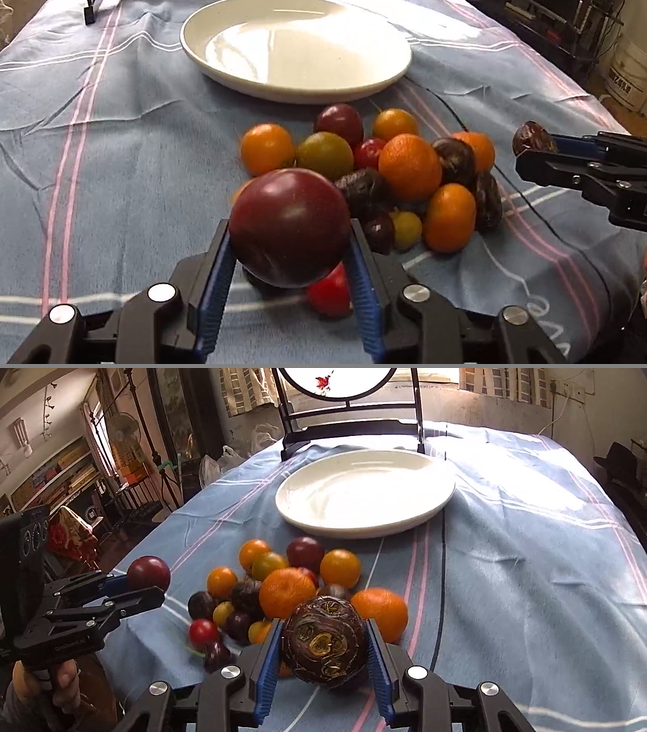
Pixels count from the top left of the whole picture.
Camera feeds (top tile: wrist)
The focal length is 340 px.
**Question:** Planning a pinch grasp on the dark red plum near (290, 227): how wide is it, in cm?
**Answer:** roughly 4.0 centimetres

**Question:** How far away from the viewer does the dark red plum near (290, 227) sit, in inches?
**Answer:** roughly 4.0 inches

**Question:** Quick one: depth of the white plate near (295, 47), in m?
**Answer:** roughly 0.390 metres

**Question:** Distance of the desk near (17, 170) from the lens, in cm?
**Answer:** roughly 21.3 centimetres

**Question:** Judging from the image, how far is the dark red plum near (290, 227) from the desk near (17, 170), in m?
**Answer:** roughly 0.250 metres

